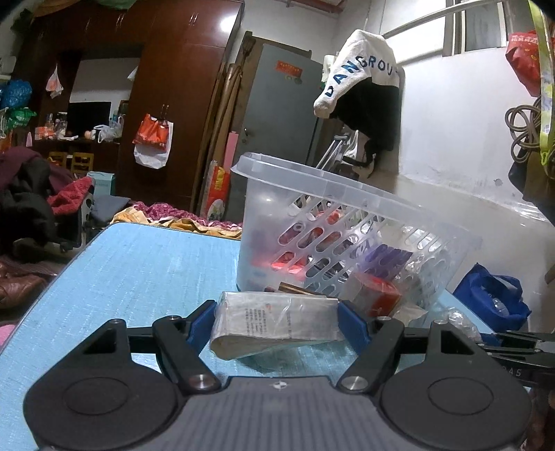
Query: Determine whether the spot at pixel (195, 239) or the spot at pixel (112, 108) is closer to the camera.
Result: The spot at pixel (195, 239) is nearer the lens.
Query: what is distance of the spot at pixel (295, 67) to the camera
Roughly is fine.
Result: Looks like 2.3 m.
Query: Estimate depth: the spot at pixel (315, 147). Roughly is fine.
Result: The camera is 2.7 m from the spot at pixel (315, 147).
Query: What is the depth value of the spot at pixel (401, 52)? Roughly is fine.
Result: 1.1 m from the camera.
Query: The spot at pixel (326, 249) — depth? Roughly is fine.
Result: About 0.2 m.
